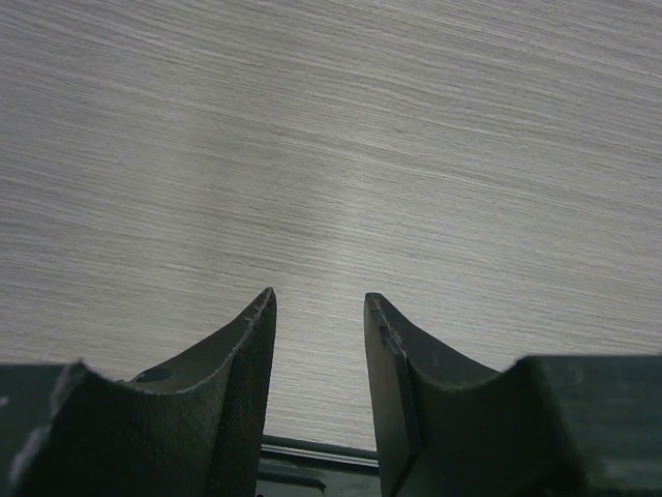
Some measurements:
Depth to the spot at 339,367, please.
About 31.1 centimetres.
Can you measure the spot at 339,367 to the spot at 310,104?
About 19.4 centimetres.
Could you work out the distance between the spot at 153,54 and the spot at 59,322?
About 19.9 centimetres.
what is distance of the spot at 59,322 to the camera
About 28.9 centimetres.
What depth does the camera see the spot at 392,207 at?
About 29.6 centimetres.
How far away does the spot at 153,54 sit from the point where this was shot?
About 26.9 centimetres.
